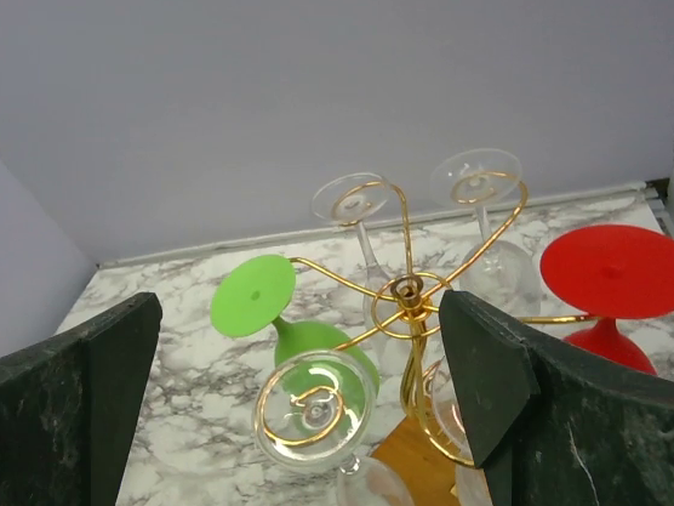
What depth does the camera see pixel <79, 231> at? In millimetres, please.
approx. 1060 mm
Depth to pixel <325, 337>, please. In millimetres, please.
approx. 397 mm
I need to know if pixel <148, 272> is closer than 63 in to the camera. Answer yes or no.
yes
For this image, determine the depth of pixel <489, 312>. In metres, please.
approx. 0.122 m
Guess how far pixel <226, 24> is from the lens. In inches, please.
approx. 27.1 in
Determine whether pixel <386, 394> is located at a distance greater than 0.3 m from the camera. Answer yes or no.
yes
